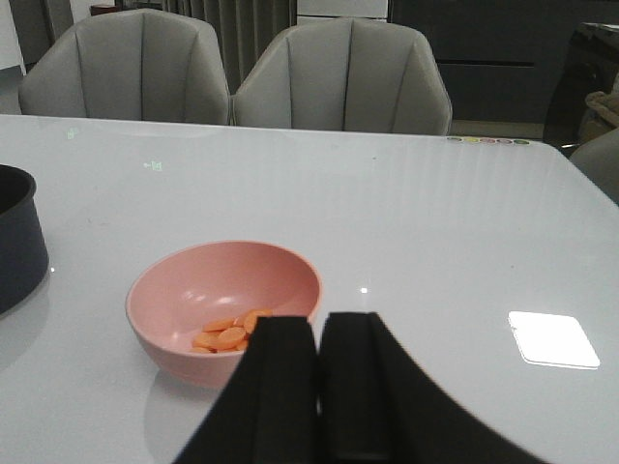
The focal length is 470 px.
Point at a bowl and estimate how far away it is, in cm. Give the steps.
Location: (207, 282)
Edges: (148, 353), (290, 251)
Size in the image = √((290 - 148)² + (353 - 251)²) = 175 px
Real size ≈ 13.2 cm
Depth = focal length × real size / size in the image = 470 × 13.2 / 175 = 35.5 cm
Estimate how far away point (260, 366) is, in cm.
9.3
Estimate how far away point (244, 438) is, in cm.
7.3
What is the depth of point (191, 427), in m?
0.295
